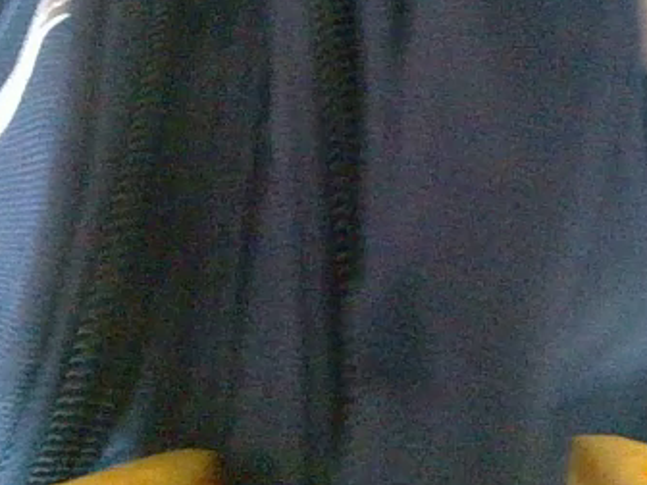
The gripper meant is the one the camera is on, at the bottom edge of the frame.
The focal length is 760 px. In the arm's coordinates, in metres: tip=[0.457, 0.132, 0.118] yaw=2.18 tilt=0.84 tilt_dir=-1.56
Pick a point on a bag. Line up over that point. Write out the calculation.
Bag: at (262, 147)
Going straight down, the gripper lands at: (387, 483)
Error right in the image ~ -0.018 m
Error up in the image ~ 0.042 m
Image right, in the arm's axes = (cos(yaw), sin(yaw)) = (cos(2.18), sin(2.18)) = (-0.572, 0.820)
Image up, in the arm's axes = (-sin(yaw), cos(yaw)) = (-0.820, -0.572)
Move = error right * image right + error up * image up = -0.018 * (-0.572, 0.820) + 0.042 * (-0.820, -0.572) = (-0.024, -0.039) m
Goal = tip + move = (0.457, 0.132) + (-0.024, -0.039) = (0.433, 0.093) m
Length of the move = sqrt((-0.024)**2 + (-0.039)**2) = 0.046 m
Lined up already (within 0.02 m)? 0.046 >= 0.02, so no
